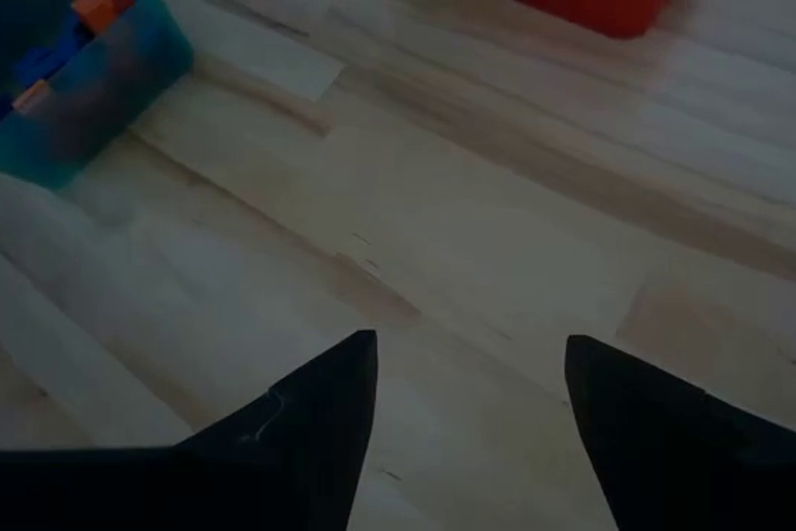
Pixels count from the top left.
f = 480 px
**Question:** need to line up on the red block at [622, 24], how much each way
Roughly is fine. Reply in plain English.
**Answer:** You'd go 120mm to the right and 98mm up.

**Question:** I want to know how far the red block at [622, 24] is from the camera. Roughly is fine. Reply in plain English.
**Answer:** 327mm from the camera.

